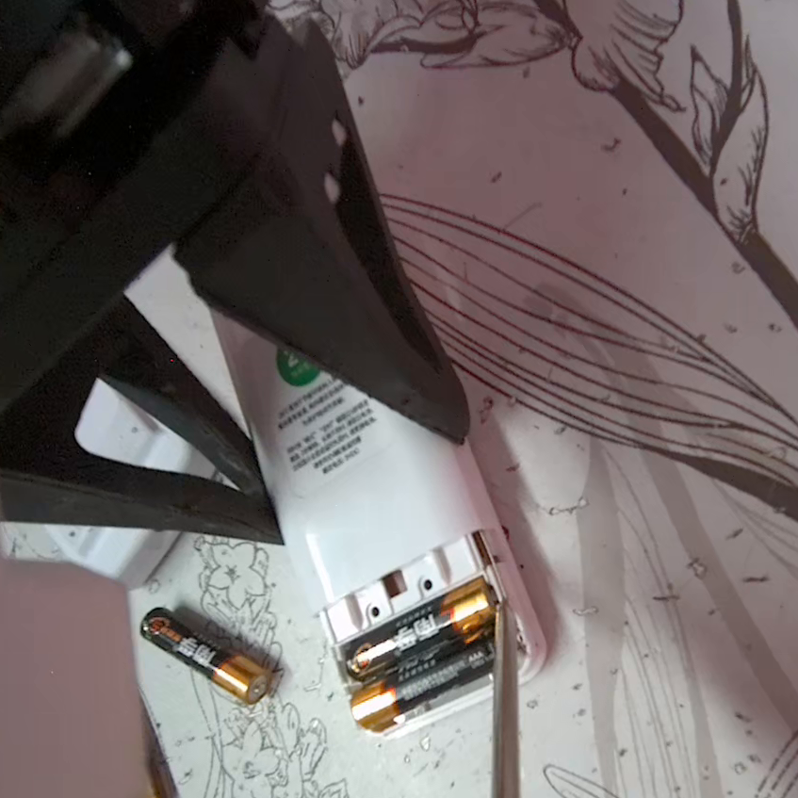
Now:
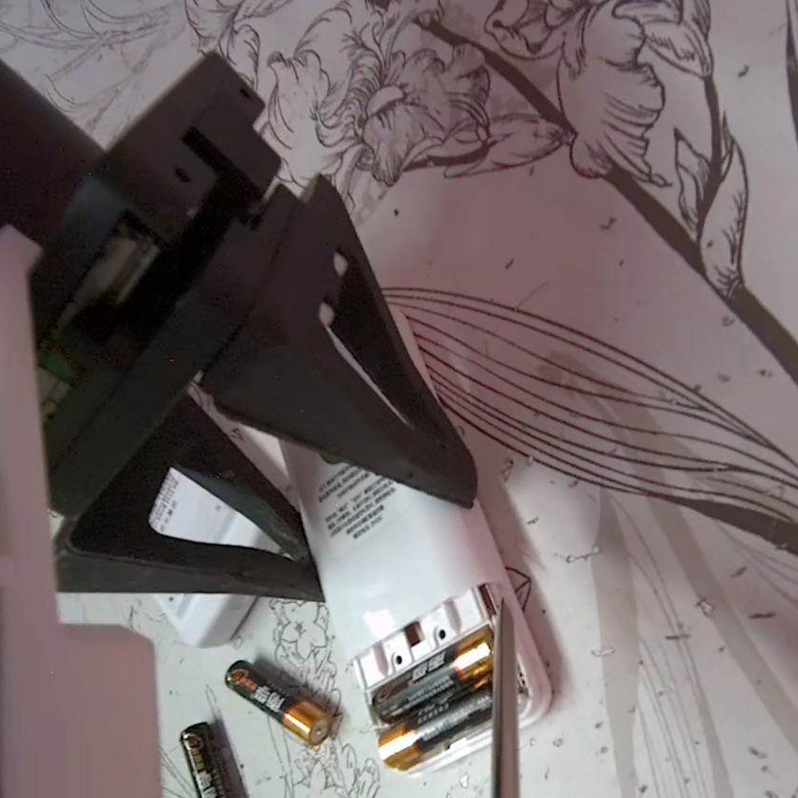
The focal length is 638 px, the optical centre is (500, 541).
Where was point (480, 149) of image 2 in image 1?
[466, 39]
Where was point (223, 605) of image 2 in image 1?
[140, 543]
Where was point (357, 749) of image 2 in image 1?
[300, 708]
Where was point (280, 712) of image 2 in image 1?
[210, 667]
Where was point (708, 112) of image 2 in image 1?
[730, 34]
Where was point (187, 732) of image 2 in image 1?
hidden
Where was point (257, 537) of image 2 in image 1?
[195, 466]
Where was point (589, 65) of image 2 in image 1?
out of view
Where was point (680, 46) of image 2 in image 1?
out of view
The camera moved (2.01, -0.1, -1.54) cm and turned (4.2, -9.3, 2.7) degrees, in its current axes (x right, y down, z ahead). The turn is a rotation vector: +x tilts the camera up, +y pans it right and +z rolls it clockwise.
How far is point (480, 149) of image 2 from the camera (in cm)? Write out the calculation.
Match in image 1: (466, 39)
Lens distortion: small, but non-square pixels can throw off triangulation
Depth ≈ 19.8 cm
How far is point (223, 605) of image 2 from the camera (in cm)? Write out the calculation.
Match in image 1: (140, 543)
Lens distortion: small
With the camera's turn undone = (140, 543) rotated by (-4.2, 9.3, -2.7) degrees = (267, 602)
Disparity in x = 267 − 223 = 44 px
Pixels from centre = 267 − 500 = -233 px
Depth = (focal length × move right − pixels from centre × move ahead) ÷ disparity = (638 × 2.01 − (-233) × (-1.54)) ÷ 44 = (1282.38 − 358.82) ÷ 44 = 923.56 ÷ 44 = 21.0 cm
